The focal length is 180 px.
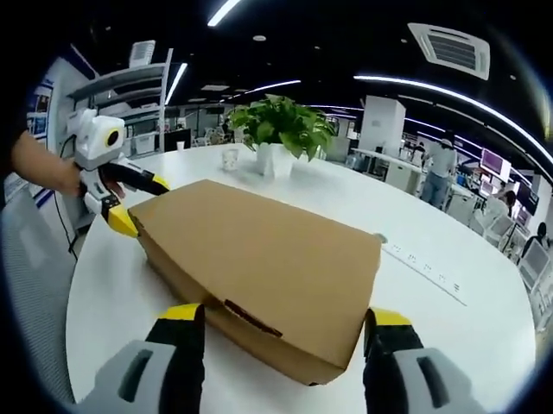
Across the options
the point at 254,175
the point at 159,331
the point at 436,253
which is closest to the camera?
the point at 159,331

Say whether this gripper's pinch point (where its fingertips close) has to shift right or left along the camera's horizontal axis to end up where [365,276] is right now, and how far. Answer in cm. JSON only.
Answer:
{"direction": "right", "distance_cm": 5.1}

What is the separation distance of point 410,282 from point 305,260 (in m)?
0.236

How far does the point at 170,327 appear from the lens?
7.0 centimetres

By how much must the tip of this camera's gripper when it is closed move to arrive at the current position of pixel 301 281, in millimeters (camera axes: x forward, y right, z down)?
(-9, 1, -15)

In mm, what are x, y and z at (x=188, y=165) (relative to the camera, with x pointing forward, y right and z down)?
(770, -463, -282)

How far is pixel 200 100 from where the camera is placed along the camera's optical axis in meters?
4.954

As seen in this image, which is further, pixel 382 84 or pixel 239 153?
pixel 382 84

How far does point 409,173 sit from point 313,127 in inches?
105.12

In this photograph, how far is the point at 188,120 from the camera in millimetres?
5151

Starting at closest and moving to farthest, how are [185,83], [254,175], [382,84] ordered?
[254,175]
[382,84]
[185,83]

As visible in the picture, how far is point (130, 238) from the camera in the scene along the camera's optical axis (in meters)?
0.265

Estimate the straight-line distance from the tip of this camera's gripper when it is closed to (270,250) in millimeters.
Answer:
43

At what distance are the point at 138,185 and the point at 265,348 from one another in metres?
0.284

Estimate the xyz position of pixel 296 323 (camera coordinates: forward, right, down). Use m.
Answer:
(0.090, 0.007, 0.056)

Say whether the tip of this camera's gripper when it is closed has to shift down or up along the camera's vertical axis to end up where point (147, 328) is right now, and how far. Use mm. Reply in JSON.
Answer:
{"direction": "down", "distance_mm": 65}

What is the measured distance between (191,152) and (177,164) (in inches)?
15.82

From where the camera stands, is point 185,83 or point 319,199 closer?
point 319,199

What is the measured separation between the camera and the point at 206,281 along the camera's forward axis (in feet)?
0.362

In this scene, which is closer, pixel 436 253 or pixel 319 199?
pixel 436 253

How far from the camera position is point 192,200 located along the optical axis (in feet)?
0.690

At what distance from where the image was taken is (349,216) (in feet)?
1.441

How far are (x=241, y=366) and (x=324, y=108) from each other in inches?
264.10

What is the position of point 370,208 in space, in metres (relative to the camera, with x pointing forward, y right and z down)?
(0.502, 0.258, -0.044)

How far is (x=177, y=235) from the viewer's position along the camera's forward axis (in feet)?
0.485

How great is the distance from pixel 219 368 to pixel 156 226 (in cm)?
15.7

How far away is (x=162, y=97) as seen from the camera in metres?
1.327
